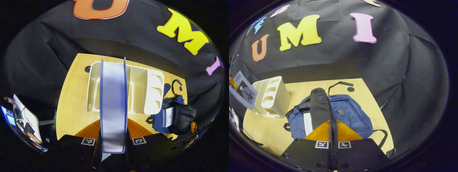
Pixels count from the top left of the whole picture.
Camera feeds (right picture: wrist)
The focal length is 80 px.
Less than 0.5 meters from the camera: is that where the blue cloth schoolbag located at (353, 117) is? yep
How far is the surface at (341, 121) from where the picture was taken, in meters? approx. 0.327 meters
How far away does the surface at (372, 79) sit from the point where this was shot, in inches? approx. 26.6 inches
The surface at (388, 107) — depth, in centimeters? approx. 77.8 centimeters
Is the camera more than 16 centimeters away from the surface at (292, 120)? yep
